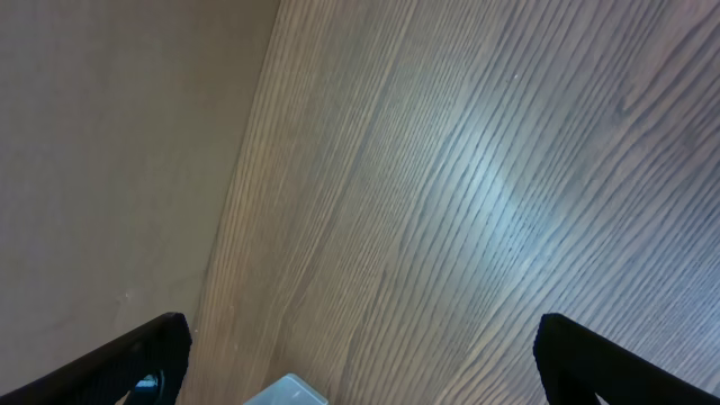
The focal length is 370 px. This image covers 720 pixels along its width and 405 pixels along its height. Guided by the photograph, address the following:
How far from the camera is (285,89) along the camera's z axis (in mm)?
453

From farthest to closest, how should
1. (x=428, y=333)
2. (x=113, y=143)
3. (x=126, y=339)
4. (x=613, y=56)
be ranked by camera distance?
(x=428, y=333) → (x=113, y=143) → (x=613, y=56) → (x=126, y=339)

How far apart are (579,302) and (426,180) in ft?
0.59

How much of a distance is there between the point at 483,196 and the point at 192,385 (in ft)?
1.98

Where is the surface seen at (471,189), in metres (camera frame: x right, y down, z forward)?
(0.114, -0.011, 0.362)

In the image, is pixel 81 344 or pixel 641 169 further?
pixel 81 344

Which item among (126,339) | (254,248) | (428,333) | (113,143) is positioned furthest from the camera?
(254,248)

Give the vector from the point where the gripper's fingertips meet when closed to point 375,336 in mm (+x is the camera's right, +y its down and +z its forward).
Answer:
(23, 130, 348)

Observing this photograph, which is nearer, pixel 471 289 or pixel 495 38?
pixel 495 38

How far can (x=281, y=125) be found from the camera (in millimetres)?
464

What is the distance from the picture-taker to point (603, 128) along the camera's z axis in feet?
0.99

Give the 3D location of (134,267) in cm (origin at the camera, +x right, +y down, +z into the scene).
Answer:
(-27.3, 8.1, 44.5)

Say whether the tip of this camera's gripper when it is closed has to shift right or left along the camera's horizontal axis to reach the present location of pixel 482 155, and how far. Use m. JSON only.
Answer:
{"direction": "right", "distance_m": 0.121}

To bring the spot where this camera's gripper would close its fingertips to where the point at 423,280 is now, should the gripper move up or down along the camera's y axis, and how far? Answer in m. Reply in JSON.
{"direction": "down", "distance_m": 0.053}

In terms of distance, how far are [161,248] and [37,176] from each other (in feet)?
0.59

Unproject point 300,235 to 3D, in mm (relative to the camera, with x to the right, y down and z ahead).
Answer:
(-72, 45, 475)

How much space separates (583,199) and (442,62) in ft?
0.60

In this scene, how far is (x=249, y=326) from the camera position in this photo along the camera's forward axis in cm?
54.8

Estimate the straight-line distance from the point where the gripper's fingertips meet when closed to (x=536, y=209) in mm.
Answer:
295

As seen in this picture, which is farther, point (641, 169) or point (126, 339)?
point (641, 169)

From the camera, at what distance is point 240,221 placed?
0.52 m

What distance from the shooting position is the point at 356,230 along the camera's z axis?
43.4cm

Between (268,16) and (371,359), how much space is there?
435mm

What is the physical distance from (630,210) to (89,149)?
48.0 cm

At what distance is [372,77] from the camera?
39.5 centimetres

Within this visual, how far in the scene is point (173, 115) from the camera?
391 millimetres

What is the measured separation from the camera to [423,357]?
1.364 feet
